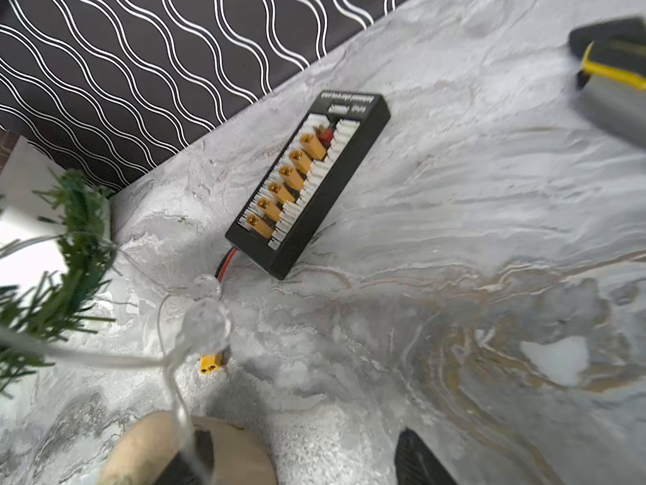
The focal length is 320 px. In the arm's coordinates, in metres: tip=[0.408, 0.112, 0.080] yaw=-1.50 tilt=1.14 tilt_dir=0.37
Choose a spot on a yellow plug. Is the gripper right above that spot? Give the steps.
Yellow plug: pixel (213, 361)
Going straight down, the gripper lands at: (390, 467)
Offset right in the picture ≈ -0.116 m
Offset up in the picture ≈ 0.061 m
Picture right, in the arm's axes = (cos(yaw), sin(yaw)) = (cos(-1.50), sin(-1.50)) = (0.071, -0.997)
Picture up, in the arm's axes = (-sin(yaw), cos(yaw)) = (0.997, 0.071)
Move = offset right * picture right + offset up * picture up = -0.116 * (0.071, -0.997) + 0.061 * (0.997, 0.071) = (0.053, 0.120) m
New position = tip + move = (0.408, 0.112) + (0.053, 0.120) = (0.461, 0.232) m
Length of the move = sqrt(0.053^2 + 0.120^2) = 0.131 m
Lined up (within 0.02 m)? 0.131 >= 0.02, so no
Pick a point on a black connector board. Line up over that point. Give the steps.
Black connector board: pixel (299, 189)
Going straight down, the gripper lands at: (390, 467)
Offset right in the picture ≈ -0.039 m
Offset up in the picture ≈ 0.166 m
Picture right, in the arm's axes = (cos(yaw), sin(yaw)) = (cos(-1.50), sin(-1.50)) = (0.071, -0.997)
Picture up, in the arm's axes = (-sin(yaw), cos(yaw)) = (0.997, 0.071)
Move = offset right * picture right + offset up * picture up = -0.039 * (0.071, -0.997) + 0.166 * (0.997, 0.071) = (0.163, 0.051) m
New position = tip + move = (0.408, 0.112) + (0.163, 0.051) = (0.571, 0.163) m
Length of the move = sqrt(0.163^2 + 0.051^2) = 0.171 m
Lined up to begin with (within 0.02 m)? 0.171 >= 0.02, so no
